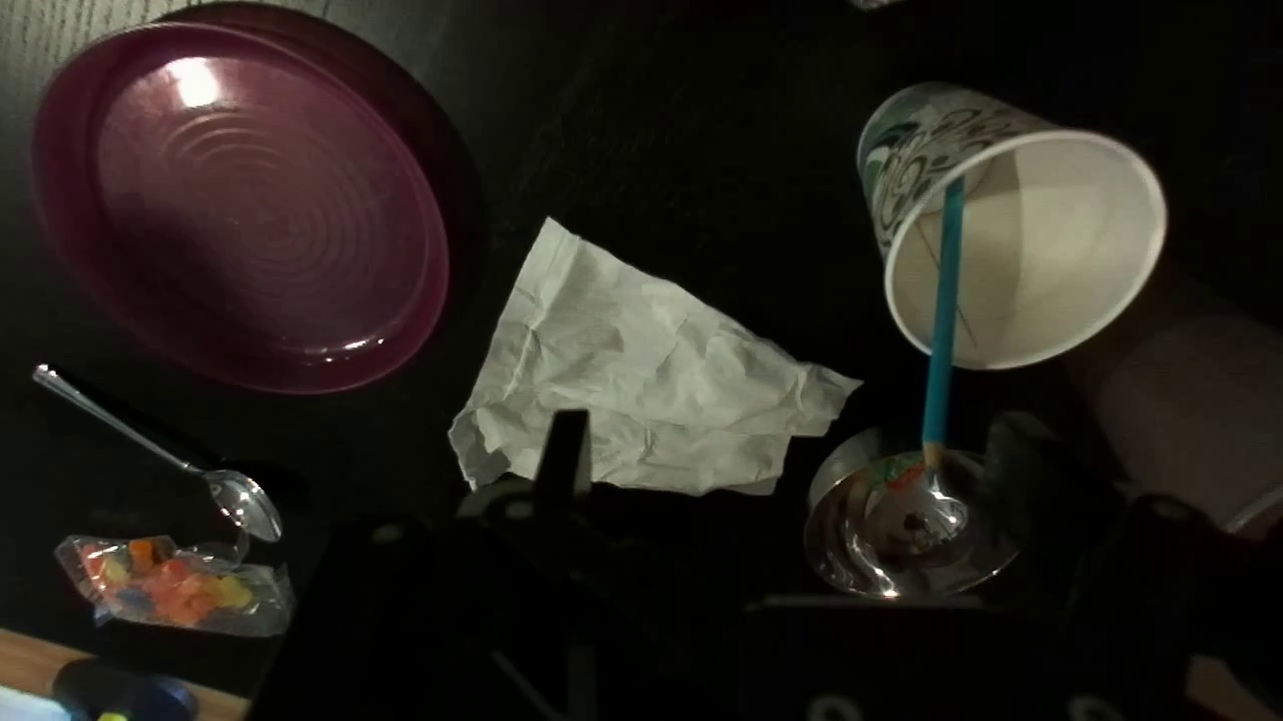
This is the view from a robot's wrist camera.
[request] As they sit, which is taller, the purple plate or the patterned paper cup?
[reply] The patterned paper cup is taller.
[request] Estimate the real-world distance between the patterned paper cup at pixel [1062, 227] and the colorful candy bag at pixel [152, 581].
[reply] They're about 573 millimeters apart.
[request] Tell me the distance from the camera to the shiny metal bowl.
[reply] That's 428 millimeters.
